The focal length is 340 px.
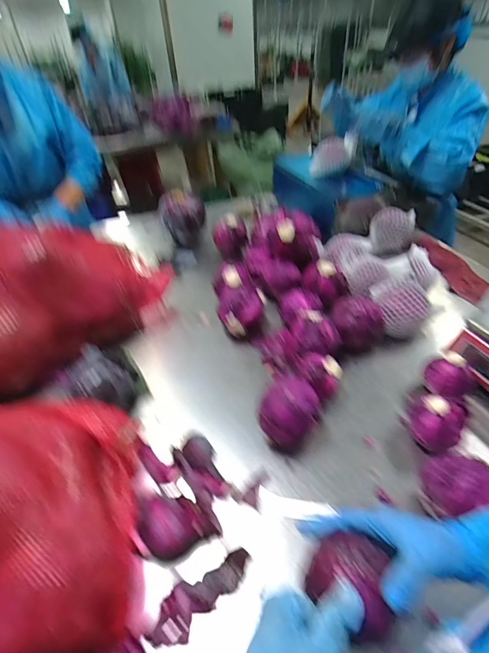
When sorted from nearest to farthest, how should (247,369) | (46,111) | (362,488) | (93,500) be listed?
1. (93,500)
2. (362,488)
3. (247,369)
4. (46,111)

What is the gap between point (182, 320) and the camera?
2.938 feet

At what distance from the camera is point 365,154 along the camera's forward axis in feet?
3.971

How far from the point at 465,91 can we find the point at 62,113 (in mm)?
1285

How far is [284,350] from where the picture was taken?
0.796 m

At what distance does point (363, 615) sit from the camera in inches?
11.39

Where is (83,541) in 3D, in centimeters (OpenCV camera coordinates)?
(-19.2, 25.6, 40.6)

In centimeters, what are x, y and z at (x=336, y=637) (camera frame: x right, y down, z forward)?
(7.4, 25.1, 27.5)

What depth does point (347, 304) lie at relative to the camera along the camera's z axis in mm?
746

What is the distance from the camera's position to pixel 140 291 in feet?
3.078

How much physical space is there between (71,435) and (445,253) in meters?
1.116

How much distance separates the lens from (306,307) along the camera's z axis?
2.639 feet

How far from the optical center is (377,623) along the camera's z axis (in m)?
0.294

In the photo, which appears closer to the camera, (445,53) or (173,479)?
(173,479)

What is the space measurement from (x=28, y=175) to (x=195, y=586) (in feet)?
4.246

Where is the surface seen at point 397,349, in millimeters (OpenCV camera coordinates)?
(354, 53, 790)

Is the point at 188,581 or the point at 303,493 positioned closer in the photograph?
the point at 188,581

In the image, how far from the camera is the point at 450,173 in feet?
3.613

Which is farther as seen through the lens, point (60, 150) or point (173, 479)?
point (60, 150)

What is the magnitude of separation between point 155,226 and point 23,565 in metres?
1.181

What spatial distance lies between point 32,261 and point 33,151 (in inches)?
26.55

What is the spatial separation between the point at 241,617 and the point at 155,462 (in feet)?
0.857

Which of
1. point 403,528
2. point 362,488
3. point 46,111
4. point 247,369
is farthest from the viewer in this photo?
point 46,111
